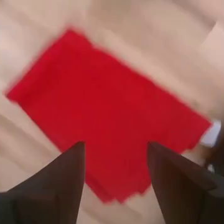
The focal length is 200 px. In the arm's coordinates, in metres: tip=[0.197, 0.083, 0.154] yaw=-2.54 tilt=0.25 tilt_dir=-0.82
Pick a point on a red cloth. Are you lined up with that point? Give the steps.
Red cloth: pixel (107, 118)
Spot straight below the gripper: (112, 114)
Error right in the image ≈ -0.006 m
Error up in the image ≈ -0.005 m
Image right, in the arm's axes = (cos(yaw), sin(yaw)) = (cos(-2.54), sin(-2.54)) = (-0.824, -0.566)
Image up, in the arm's axes = (-sin(yaw), cos(yaw)) = (0.566, -0.824)
Move = error right · image right + error up · image up = -0.006 · (-0.824, -0.566) + (-0.005) · (0.566, -0.824) = (0.002, 0.008) m
Target = tip + move = (0.197, 0.083) + (0.002, 0.008) = (0.199, 0.091) m
Length of the move = √(0.002² + 0.008²) = 0.008 m
Lined up (within 0.02 m)? 0.008 < 0.02, so yes
